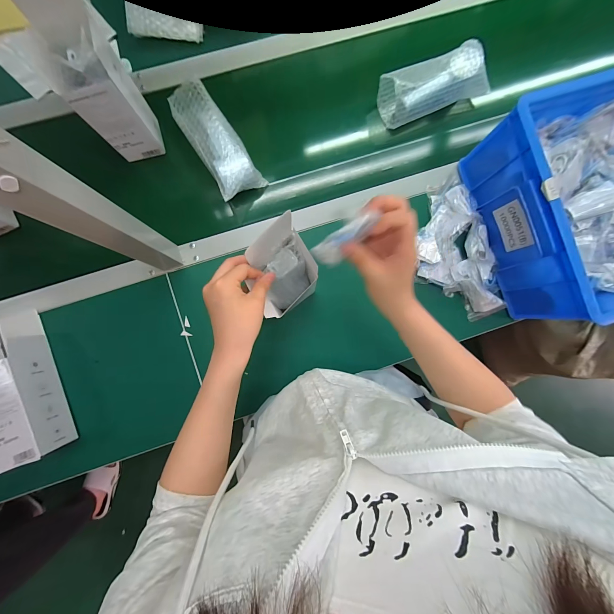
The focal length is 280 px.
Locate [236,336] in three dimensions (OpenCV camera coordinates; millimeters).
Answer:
(-76, 32, 299)

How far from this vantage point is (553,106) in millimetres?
421

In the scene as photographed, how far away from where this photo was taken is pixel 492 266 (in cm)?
52.8

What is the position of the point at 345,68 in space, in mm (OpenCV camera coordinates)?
(116, -727, 849)

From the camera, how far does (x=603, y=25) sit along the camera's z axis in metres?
0.882

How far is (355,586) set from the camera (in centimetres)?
14.8

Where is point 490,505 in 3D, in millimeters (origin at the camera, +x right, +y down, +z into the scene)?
(108, 116, 164)

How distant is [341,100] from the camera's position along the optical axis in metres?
0.898

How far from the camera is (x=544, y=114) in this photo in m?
0.428

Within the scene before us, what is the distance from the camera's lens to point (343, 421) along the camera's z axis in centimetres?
25.7

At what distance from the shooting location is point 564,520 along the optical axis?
0.147 meters

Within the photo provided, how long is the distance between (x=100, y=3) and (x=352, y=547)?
922mm

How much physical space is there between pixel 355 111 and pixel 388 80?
0.461 metres

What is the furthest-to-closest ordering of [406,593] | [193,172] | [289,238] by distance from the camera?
[193,172], [289,238], [406,593]

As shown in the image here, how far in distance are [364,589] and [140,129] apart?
0.626 meters

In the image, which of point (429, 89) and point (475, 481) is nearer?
point (475, 481)

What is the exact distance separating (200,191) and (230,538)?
69.5 cm

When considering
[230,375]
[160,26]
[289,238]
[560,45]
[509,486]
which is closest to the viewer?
[509,486]

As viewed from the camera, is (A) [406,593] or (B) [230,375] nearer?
(A) [406,593]

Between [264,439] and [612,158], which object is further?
[612,158]

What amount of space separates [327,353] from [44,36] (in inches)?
23.58

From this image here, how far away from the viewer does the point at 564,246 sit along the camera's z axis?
0.393 metres

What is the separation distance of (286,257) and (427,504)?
0.287m
